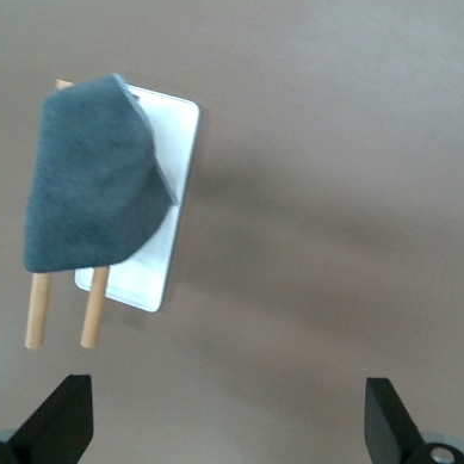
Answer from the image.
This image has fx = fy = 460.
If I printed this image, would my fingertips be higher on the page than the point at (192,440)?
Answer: Yes
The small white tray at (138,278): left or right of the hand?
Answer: Left
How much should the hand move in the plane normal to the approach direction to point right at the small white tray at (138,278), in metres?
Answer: Left: 0.127 m / down: 0.044 m
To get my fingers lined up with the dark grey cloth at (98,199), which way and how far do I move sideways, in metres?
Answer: Left: 0.122 m
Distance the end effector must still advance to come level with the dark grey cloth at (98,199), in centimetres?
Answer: Approx. 21.7 cm
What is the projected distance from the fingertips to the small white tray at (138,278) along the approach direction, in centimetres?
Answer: Approx. 35.3 cm
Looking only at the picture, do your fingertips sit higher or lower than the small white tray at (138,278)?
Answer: Lower
